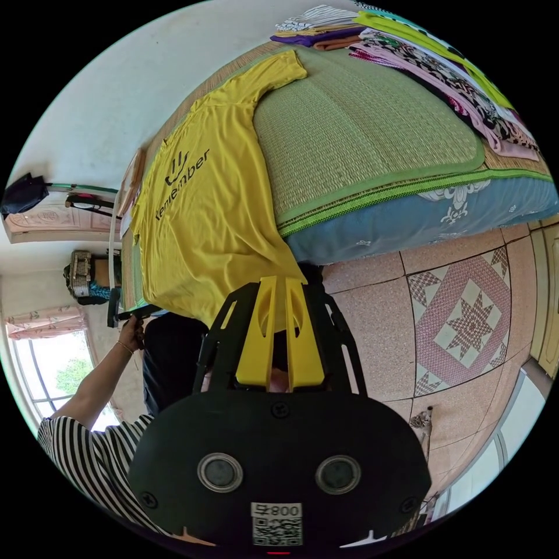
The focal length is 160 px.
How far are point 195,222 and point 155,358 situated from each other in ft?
1.492

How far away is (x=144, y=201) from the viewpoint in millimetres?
552

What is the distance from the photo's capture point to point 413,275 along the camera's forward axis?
23.02 inches

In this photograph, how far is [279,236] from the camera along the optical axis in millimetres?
221

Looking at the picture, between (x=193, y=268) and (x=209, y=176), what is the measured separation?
0.699ft

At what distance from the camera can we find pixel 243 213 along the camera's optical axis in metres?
0.242

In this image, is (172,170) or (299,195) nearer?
(299,195)

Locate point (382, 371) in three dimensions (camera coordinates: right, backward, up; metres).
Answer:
(0.519, -0.672, -0.455)

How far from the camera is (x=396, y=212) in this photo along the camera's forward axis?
168 mm

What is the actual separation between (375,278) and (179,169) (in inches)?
35.18

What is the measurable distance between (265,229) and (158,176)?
673 millimetres

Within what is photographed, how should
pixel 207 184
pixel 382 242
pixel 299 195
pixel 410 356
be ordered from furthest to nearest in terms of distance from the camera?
pixel 410 356 > pixel 207 184 > pixel 382 242 > pixel 299 195

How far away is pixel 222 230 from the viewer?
267mm

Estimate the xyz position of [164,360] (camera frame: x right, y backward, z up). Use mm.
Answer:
(-382, -413, -253)

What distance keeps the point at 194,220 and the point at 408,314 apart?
88.2 centimetres

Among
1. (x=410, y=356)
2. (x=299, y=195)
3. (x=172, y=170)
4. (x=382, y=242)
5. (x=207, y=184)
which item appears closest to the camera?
(x=299, y=195)

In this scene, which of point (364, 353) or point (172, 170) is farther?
point (364, 353)

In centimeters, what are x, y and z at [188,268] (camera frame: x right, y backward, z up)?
(-19.5, -30.9, 3.1)

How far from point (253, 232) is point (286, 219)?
0.175 ft

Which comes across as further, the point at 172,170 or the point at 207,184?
the point at 172,170

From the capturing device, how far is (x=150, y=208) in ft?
1.648

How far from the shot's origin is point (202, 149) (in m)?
0.329

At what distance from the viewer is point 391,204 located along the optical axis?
0.522 feet
